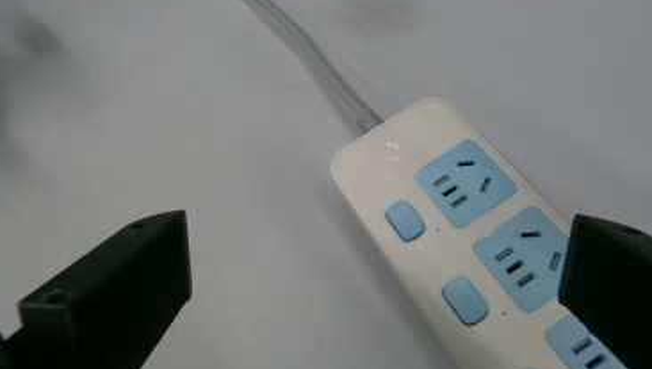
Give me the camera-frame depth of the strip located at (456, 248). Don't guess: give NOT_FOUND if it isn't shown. 16.4 cm
